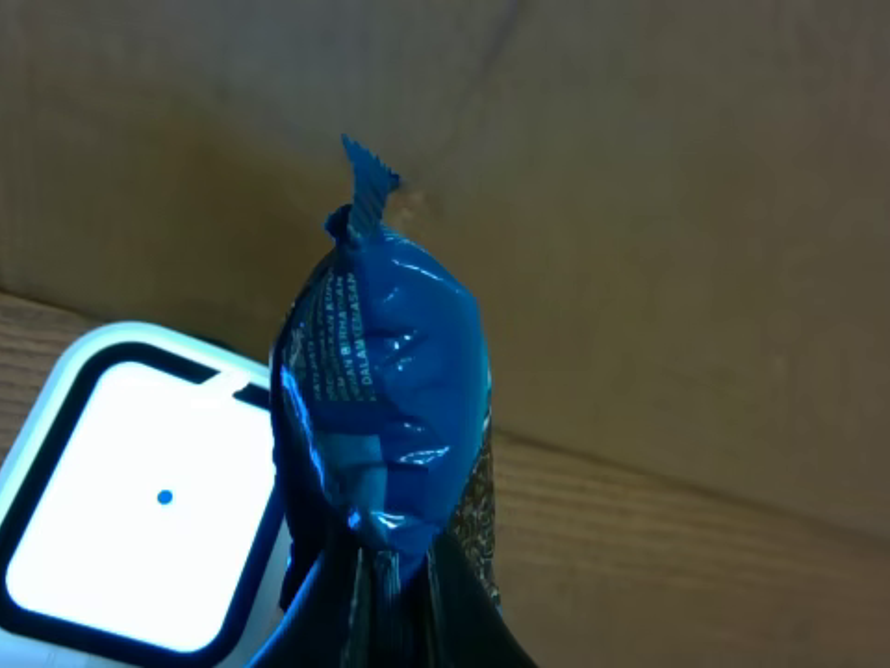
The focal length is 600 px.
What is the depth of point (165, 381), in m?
0.188
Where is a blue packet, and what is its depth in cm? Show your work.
Location: (381, 355)
Endpoints: (282, 330), (488, 398)
Apparent size = sqrt((488 - 282)^2 + (398 - 330)^2) = 217 px
True size: about 3.4 cm
Distance = focal length * true size / apparent size = 600 * 3.4 / 217 = 9.4 cm
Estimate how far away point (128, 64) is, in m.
0.186
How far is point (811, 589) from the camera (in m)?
0.369
